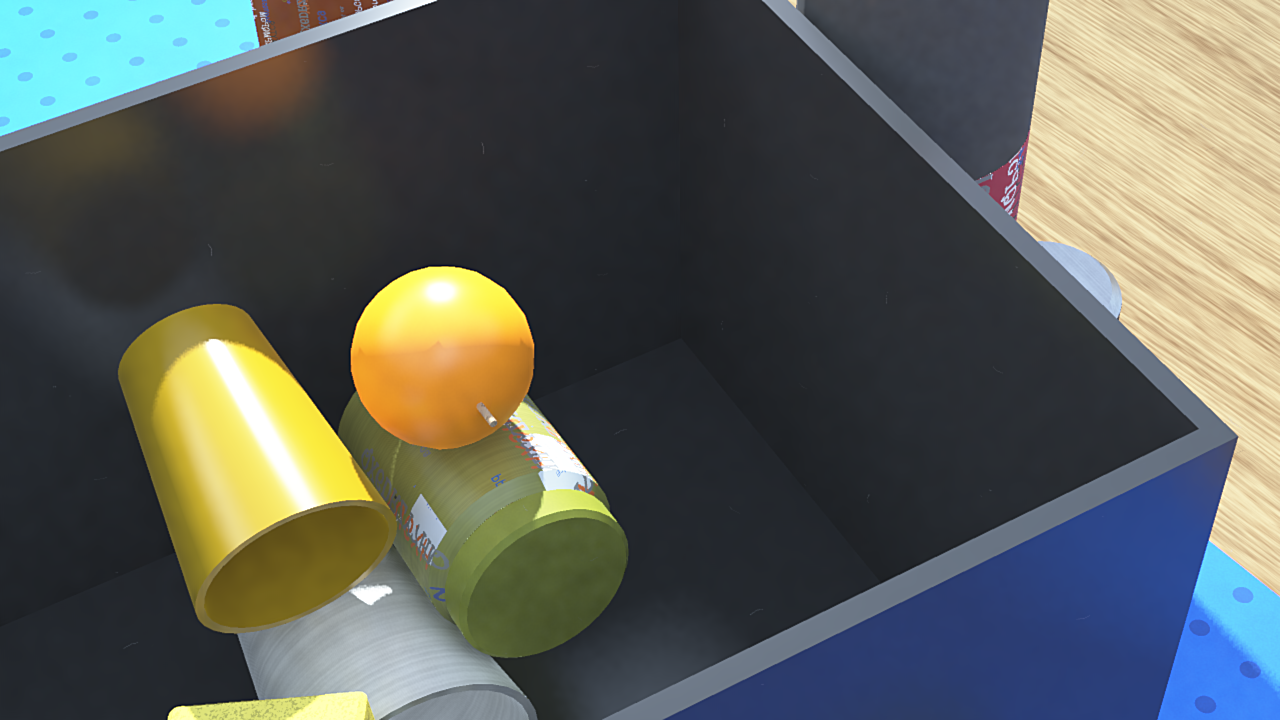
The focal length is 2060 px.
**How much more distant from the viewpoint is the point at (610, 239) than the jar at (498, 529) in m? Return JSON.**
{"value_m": 0.159}

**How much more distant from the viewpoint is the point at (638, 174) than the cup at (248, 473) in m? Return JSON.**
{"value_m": 0.165}

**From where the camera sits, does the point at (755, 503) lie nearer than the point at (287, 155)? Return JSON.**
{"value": false}

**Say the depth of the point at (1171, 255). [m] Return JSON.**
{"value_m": 2.149}

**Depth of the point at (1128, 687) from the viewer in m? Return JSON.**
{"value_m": 0.636}

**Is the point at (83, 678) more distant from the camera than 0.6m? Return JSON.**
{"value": true}

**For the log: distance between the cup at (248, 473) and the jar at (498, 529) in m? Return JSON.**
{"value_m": 0.083}

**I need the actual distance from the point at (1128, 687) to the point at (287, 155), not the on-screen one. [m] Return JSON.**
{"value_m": 0.334}

